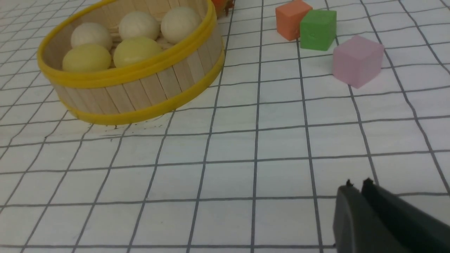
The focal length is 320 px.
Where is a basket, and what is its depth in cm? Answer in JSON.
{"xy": [140, 89], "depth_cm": 33.1}
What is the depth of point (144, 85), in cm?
33.0
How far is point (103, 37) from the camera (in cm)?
40.4
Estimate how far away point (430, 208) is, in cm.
22.8
